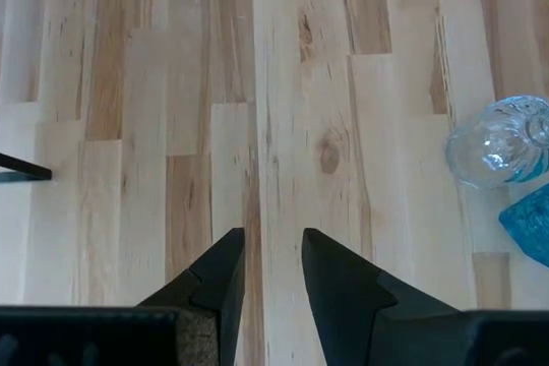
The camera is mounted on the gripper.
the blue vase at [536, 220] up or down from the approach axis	down
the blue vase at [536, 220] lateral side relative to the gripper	right
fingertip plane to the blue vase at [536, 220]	113 mm
